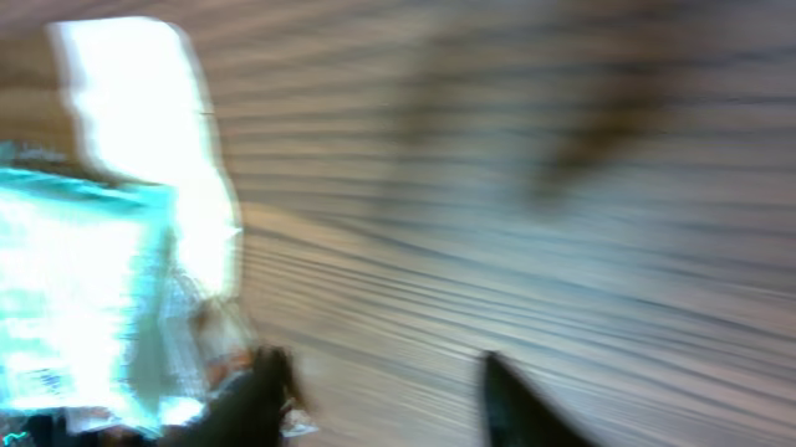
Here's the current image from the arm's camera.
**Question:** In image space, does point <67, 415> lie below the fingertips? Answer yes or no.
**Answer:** Yes.

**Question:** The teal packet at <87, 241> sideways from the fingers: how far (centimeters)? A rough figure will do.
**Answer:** left by 11

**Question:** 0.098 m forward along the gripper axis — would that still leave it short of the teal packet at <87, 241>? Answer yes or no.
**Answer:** No.

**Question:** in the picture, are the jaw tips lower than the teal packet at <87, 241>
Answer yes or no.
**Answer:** Yes.

